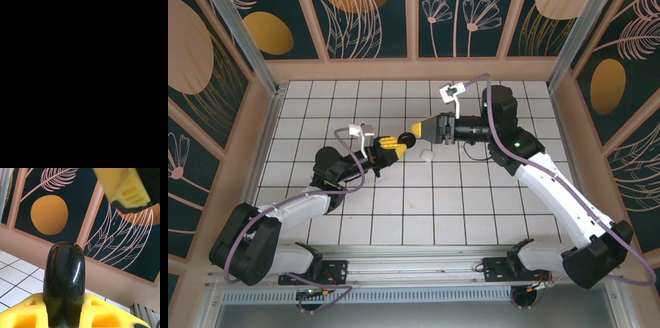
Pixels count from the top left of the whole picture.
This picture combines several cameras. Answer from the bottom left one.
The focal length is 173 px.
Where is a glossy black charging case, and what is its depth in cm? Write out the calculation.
Location: (63, 285)
Edges: (43, 287), (84, 288)
Span in pixels = sqrt((84 - 43)^2 + (288 - 287)^2) = 41 px
Real span ≈ 2.0 cm
Distance from the camera = focal length * real span / span in pixels = 173 * 2.0 / 41 = 8.4 cm
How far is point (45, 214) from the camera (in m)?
0.776
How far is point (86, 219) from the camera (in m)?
0.726
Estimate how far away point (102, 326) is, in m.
0.072
